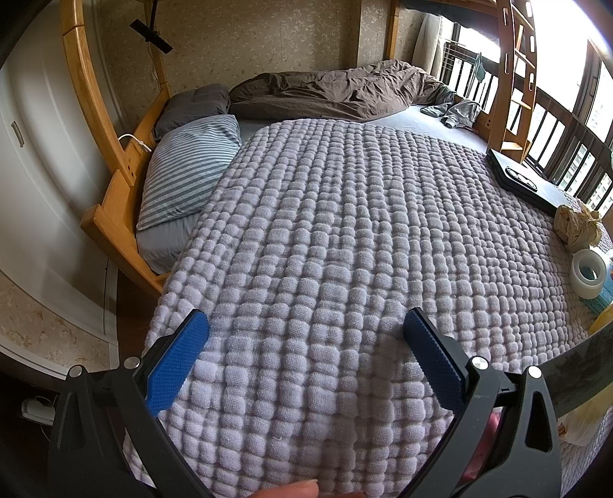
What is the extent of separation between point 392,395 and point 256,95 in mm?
1514

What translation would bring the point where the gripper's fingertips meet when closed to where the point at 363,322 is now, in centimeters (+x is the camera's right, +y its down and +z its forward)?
(2.9, 0.0, -2.4)

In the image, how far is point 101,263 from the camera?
925 mm

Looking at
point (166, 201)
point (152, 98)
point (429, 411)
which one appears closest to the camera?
point (429, 411)

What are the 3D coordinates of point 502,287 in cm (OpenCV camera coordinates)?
(13.1, 2.5, 11.3)

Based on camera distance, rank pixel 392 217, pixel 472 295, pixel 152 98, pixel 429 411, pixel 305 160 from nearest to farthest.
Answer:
1. pixel 429 411
2. pixel 472 295
3. pixel 392 217
4. pixel 305 160
5. pixel 152 98

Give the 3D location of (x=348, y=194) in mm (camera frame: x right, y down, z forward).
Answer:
(31, -38, 158)

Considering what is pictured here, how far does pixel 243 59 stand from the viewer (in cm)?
141.6

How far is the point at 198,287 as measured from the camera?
0.386ft

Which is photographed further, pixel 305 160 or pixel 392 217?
pixel 305 160

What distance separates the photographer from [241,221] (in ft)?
0.474

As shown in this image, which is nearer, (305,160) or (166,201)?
(305,160)

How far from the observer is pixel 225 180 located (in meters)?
0.170

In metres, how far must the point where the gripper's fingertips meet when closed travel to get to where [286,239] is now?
0.042

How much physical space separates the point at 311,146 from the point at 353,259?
12.0cm

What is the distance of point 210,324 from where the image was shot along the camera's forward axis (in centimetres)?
10.7

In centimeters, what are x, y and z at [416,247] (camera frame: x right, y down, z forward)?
(6.8, -0.1, 13.2)

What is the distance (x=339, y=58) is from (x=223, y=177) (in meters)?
2.325

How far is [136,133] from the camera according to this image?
28.87 inches

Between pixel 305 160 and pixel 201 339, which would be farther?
pixel 305 160

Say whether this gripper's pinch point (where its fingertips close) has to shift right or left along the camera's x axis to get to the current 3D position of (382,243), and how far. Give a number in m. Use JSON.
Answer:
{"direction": "right", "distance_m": 0.047}

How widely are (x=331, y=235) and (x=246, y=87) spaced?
1519mm

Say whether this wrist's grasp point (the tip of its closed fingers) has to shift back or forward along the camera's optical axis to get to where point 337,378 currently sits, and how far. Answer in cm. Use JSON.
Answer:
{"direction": "back", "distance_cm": 3.8}

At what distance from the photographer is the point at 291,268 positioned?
0.410ft

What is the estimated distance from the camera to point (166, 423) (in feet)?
0.243

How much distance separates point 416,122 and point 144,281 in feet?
5.065

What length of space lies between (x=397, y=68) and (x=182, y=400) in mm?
2202
